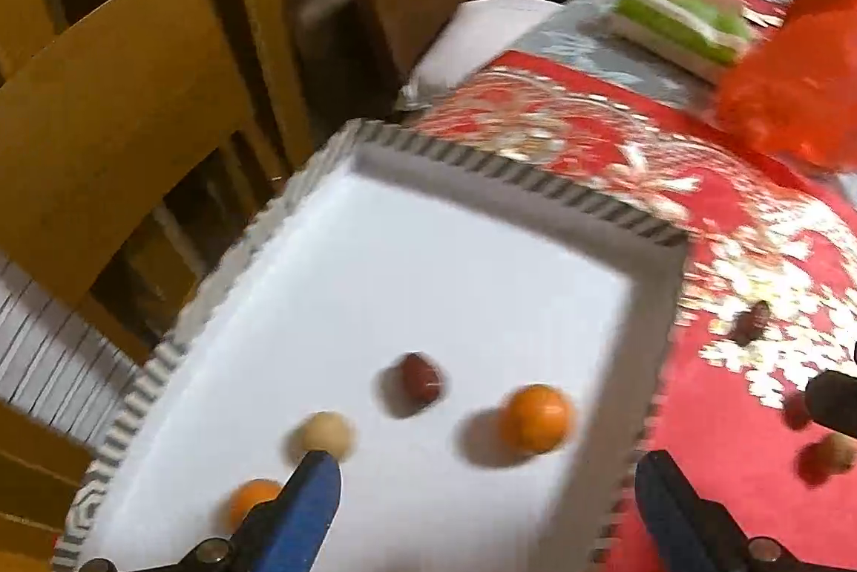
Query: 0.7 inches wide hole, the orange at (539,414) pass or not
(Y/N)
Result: N.
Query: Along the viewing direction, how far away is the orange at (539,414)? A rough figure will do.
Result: 7 inches.
